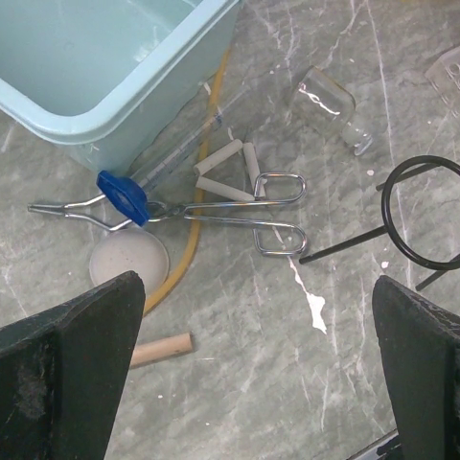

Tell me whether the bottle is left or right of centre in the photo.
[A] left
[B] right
B
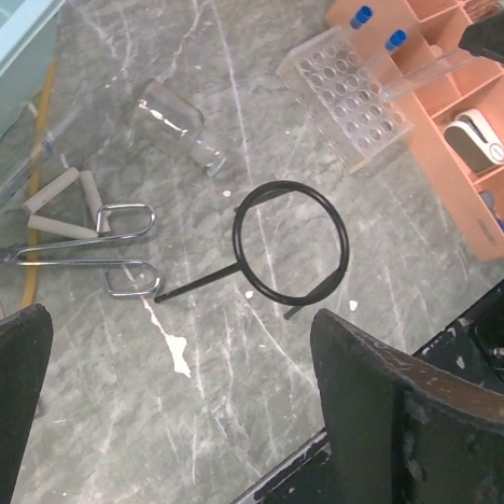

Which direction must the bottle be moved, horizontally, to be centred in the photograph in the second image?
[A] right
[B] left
A
